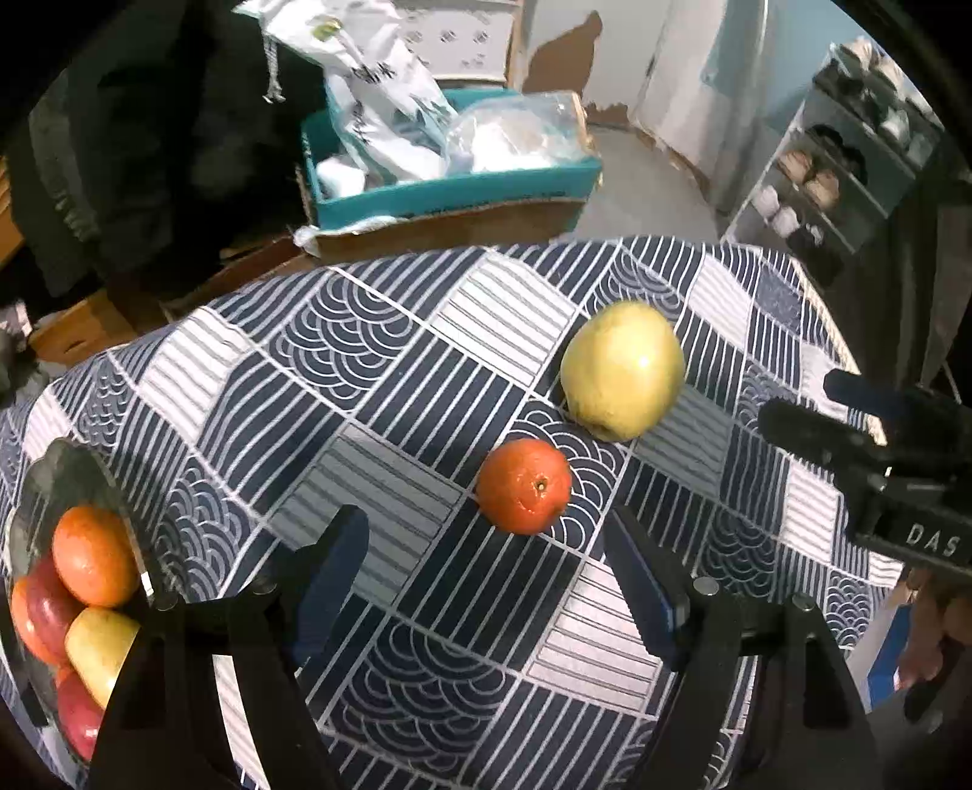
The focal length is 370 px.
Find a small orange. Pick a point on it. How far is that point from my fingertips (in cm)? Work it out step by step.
Where the fingertips would meet: pixel (482, 507), depth: about 13.1 cm
Small orange: pixel (524, 478), depth: about 15.9 cm
Forward = object depth - fingertip depth = 15.9 - 13.1 = 2.8 cm
Right of the fingertips: about 1.8 cm
Down from the fingertips: about -0.5 cm
Total distance = sqrt(forward^2 + right^2 + down^2) = sqrt(2.8^2 + 1.8^2 + (-0.5)^2) = 3.4 cm
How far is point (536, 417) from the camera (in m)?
0.217
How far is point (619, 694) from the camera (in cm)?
14.7
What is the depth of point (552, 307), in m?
0.239
